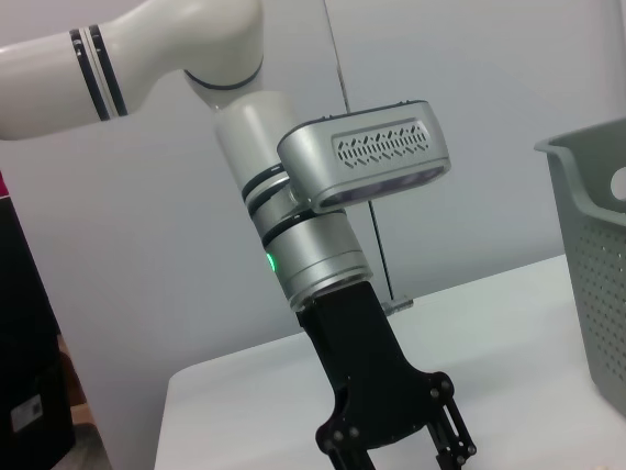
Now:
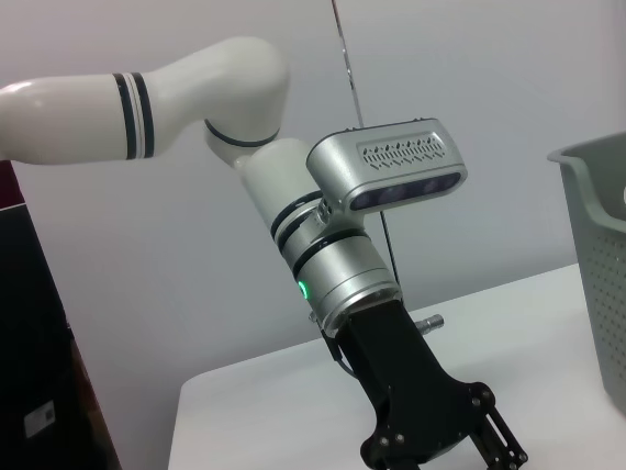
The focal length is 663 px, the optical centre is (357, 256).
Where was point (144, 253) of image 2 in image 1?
[130, 246]
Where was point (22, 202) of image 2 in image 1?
[6, 194]
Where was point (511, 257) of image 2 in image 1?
[500, 248]
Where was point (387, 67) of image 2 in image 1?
[374, 57]
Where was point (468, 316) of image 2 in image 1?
[457, 307]
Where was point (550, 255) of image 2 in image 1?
[539, 245]
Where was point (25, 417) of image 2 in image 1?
[12, 411]
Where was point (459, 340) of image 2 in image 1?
[448, 332]
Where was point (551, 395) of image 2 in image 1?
[539, 386]
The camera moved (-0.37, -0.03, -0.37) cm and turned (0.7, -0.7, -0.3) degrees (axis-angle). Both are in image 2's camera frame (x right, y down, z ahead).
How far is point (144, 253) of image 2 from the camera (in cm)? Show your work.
Match in image 1: (130, 246)
Lens distortion: small
With the camera's turn undone = (130, 246) rotated by (-0.7, 0.7, 0.3) degrees = (139, 253)
Disparity in x = 139 - 144 = -5 px, too small to triangulate
Estimated depth ≈ 78.5 cm
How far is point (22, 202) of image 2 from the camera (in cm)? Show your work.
Match in image 1: (6, 194)
Lens distortion: small
With the camera's turn undone = (6, 194) rotated by (-0.7, 0.7, 0.3) degrees = (17, 201)
Disparity in x = 17 - 22 = -5 px, too small to triangulate
Estimated depth ≈ 79.7 cm
